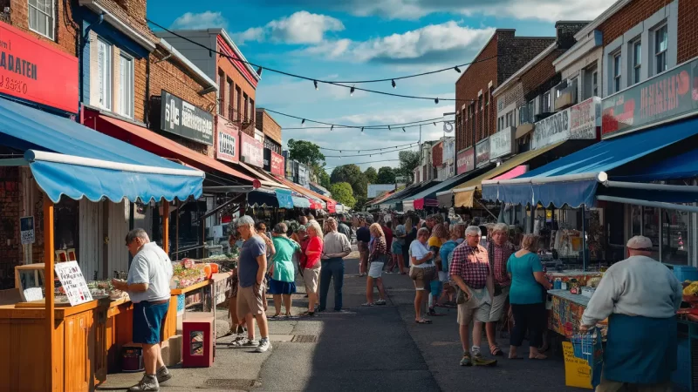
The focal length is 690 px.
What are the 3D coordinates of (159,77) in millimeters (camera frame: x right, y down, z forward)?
(-4581, -2875, 16656)

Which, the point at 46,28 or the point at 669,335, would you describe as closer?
the point at 669,335

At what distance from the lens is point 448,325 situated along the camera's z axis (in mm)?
11977

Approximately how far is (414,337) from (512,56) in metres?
19.8

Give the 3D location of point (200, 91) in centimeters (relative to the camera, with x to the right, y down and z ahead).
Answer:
(-443, -313, 2056)

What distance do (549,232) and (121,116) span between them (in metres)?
9.37

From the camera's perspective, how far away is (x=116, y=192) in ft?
22.6

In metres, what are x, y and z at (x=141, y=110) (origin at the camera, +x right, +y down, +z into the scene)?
(-4.62, -1.91, 15.37)

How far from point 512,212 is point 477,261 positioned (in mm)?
14778

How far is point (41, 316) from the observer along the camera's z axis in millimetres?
6453

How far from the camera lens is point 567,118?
16.5m

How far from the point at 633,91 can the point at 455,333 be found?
18.2 feet

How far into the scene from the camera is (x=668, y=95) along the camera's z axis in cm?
1103

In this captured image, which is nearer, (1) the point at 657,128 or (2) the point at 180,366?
(2) the point at 180,366

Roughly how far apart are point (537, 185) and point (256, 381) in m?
4.61

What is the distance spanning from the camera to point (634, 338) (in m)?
5.96

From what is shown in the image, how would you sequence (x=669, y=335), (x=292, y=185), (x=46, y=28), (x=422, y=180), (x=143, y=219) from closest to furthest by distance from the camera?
1. (x=669, y=335)
2. (x=46, y=28)
3. (x=143, y=219)
4. (x=292, y=185)
5. (x=422, y=180)

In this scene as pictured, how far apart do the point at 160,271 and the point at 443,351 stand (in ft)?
14.2

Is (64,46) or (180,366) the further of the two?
(64,46)

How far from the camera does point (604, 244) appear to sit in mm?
15242

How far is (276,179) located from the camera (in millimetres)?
28641

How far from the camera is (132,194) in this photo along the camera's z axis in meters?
7.25

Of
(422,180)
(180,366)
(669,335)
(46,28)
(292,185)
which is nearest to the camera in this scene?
(669,335)
